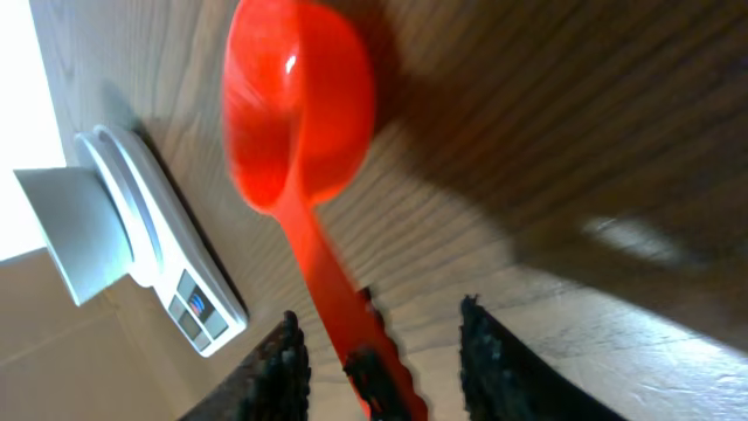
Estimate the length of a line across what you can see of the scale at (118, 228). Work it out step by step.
True size ≈ 9.8 cm
Opposite edges: (68, 289), (188, 218)
Apparent size = √((188 - 68)² + (289 - 218)²) = 139 px
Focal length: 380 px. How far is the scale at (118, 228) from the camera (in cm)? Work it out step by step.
Depth = focal length · true size / apparent size = 380 · 9.8 / 139 = 26.8 cm
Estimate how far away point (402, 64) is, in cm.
11.4
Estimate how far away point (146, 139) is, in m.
0.311
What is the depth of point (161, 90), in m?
0.251
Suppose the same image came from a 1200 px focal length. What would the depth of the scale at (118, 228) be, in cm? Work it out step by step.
Depth = focal length · true size / apparent size = 1200 · 9.8 / 139 = 84.6 cm
